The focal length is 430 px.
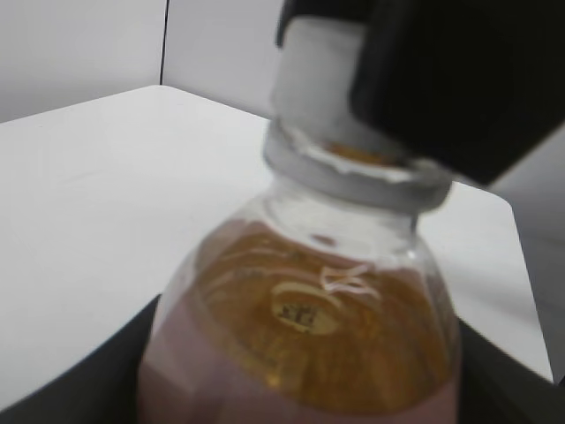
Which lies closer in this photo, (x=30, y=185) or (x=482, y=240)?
(x=30, y=185)

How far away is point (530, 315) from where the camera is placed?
37.6cm

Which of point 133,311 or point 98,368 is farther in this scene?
point 133,311

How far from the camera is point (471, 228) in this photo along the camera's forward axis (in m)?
0.497

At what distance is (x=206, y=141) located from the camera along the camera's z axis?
22.07 inches

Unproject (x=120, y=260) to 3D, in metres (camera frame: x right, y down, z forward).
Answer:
(-0.123, 0.047, 0.330)

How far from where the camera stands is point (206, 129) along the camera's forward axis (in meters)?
0.599

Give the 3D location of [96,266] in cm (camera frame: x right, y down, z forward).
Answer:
(-13.6, 5.0, 31.9)

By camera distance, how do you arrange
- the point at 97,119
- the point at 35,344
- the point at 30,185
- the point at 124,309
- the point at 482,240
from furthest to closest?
the point at 97,119, the point at 482,240, the point at 30,185, the point at 124,309, the point at 35,344

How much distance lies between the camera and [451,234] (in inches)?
18.72

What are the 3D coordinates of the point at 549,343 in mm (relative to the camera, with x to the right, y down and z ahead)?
(393, 214, 645)

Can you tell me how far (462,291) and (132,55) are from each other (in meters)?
0.584

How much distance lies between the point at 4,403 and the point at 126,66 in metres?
0.570

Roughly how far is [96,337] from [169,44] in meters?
0.567

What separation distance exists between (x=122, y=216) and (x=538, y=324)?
366 mm

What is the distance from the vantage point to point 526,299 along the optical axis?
0.397 metres

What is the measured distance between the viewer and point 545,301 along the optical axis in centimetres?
63.2

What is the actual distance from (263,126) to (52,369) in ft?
1.544

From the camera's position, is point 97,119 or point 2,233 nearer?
point 2,233

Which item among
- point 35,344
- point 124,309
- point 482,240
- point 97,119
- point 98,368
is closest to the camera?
point 98,368

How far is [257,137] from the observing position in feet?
2.006

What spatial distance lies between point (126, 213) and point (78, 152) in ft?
0.414

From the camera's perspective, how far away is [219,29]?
2.213ft
